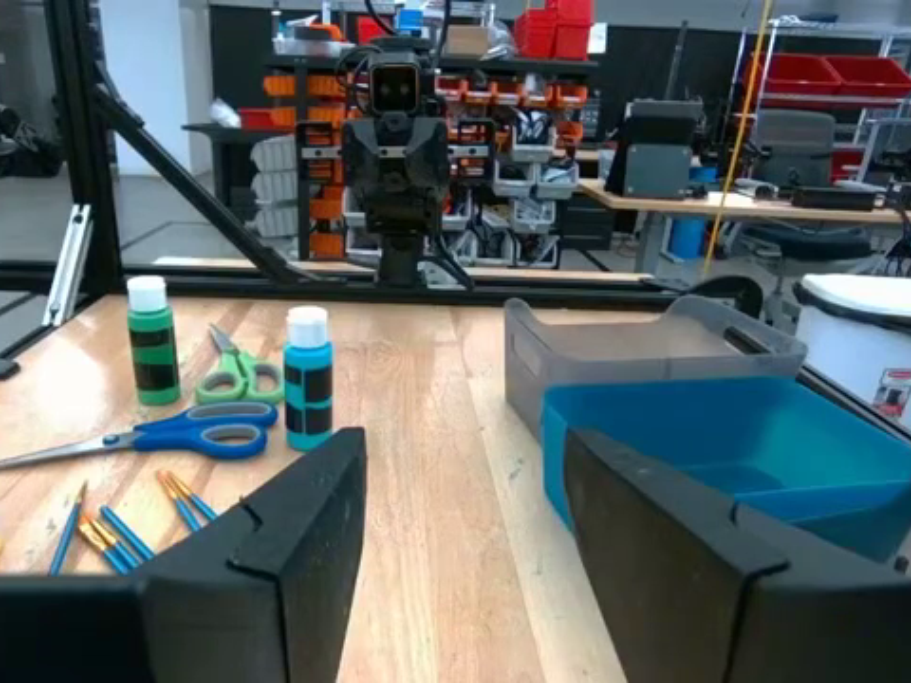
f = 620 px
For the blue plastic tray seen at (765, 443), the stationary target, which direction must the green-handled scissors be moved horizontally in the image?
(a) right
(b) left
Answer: (a)
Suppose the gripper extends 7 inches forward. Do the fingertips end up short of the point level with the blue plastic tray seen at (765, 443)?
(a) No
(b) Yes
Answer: (b)
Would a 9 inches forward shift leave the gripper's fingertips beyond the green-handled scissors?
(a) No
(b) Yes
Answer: (a)
